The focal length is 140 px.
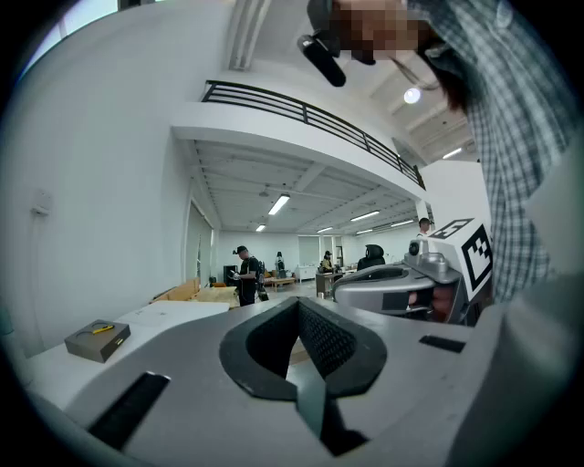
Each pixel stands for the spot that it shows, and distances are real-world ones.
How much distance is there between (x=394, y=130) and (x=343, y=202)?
330.9cm

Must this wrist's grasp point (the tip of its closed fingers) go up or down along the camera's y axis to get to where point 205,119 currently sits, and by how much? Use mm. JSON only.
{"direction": "up", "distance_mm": 1231}

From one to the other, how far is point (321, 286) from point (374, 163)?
3670 mm

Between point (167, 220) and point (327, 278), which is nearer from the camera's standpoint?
point (167, 220)

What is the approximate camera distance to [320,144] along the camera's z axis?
1622mm

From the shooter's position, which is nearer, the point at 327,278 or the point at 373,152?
the point at 373,152

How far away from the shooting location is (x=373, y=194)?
3.255 m

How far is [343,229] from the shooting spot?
17.294 ft

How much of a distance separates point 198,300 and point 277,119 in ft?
8.921

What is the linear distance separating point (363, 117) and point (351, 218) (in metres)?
3.300

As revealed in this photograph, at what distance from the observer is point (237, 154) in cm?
183.7

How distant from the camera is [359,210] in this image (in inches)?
176.94

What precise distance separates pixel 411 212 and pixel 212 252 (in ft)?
26.478

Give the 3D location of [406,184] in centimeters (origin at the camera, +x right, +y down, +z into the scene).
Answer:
(263.4, -111.8, 265.0)

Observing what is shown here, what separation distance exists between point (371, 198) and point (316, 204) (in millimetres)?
1595

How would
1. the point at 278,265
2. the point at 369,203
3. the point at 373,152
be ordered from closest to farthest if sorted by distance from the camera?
1. the point at 373,152
2. the point at 369,203
3. the point at 278,265

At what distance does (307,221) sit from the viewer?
5.304 meters

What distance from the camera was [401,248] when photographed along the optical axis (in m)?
4.804

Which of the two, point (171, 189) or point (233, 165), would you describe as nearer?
point (171, 189)

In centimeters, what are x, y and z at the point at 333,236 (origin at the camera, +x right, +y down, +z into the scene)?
(153.6, 19.6, 540.0)

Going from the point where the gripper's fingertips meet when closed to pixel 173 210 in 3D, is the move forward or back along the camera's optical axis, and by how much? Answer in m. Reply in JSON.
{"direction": "forward", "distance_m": 1.298}

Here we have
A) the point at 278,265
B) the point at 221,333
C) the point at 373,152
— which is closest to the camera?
the point at 221,333

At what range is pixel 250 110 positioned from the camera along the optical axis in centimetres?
127.9

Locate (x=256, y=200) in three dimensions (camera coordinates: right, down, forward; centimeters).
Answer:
(-100.0, -82.9, 348.5)

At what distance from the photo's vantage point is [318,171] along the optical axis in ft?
7.312

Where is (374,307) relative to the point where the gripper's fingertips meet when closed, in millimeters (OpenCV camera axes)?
(68, 20, 2)

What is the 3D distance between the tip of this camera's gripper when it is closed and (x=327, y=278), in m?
4.345
